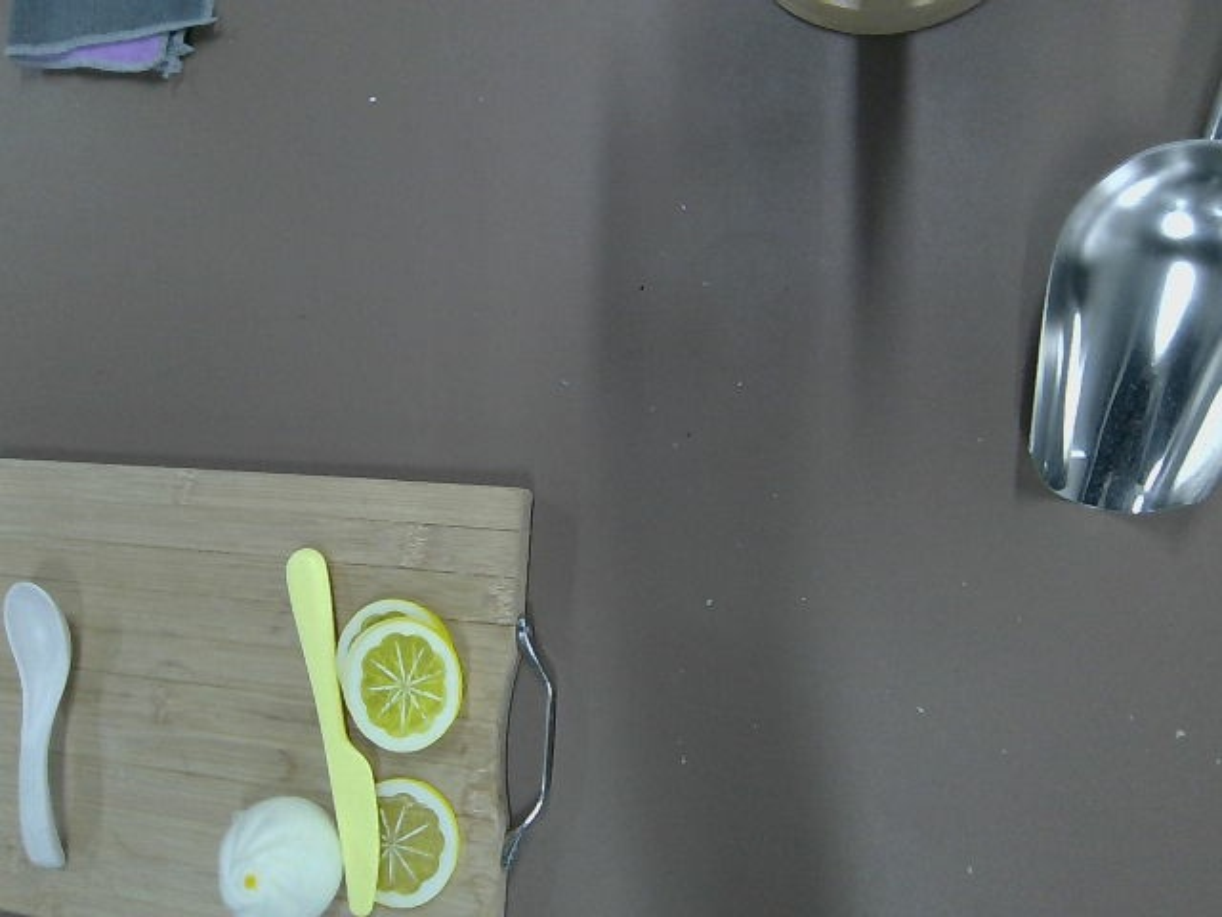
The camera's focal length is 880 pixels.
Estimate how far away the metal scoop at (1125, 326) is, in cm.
35.9
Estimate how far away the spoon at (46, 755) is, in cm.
44.8
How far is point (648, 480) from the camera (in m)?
0.423
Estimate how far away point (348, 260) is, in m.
0.468
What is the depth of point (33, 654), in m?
0.457
